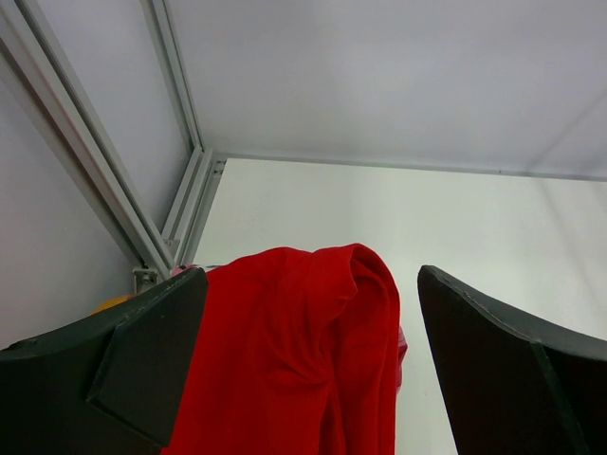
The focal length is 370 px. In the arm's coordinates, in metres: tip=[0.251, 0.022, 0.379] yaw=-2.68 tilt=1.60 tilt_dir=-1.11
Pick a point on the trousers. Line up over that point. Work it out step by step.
Trousers: at (303, 360)
Going straight down, the gripper lands at: (310, 376)
Gap right in the picture ≈ -0.004 m
Gap up in the picture ≈ 0.008 m
Picture right, in the arm's axes = (cos(yaw), sin(yaw)) = (cos(-2.68), sin(-2.68)) = (-0.895, -0.445)
Picture up, in the arm's axes = (-sin(yaw), cos(yaw)) = (0.445, -0.895)
Move = gap right * picture right + gap up * picture up = -0.004 * (-0.895, -0.445) + 0.008 * (0.445, -0.895) = (0.007, -0.005) m
New position = tip + move = (0.251, 0.022) + (0.007, -0.005) = (0.258, 0.017) m
Length of the move = sqrt(0.007^2 + (-0.005)^2) = 0.009 m
Lined up before the move (within 0.02 m)? 0.009 < 0.02, so yes
